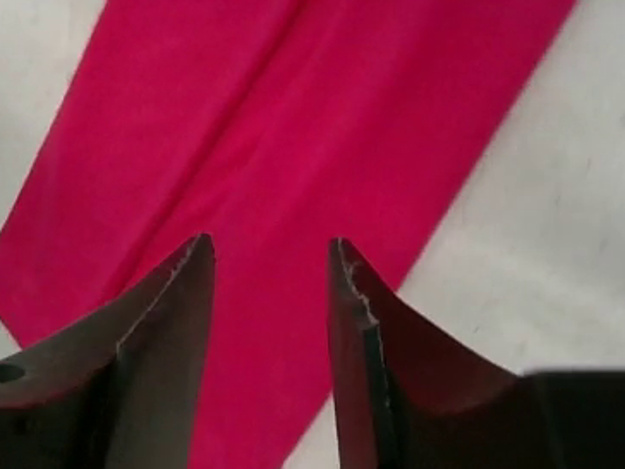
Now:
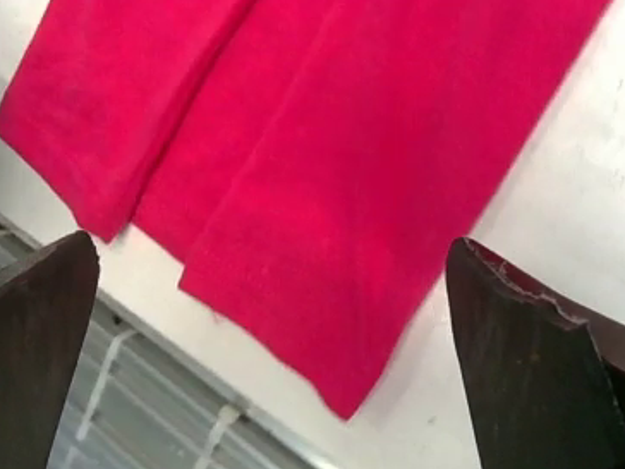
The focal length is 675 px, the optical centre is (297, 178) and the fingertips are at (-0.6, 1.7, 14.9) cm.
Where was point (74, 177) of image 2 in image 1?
[33, 335]
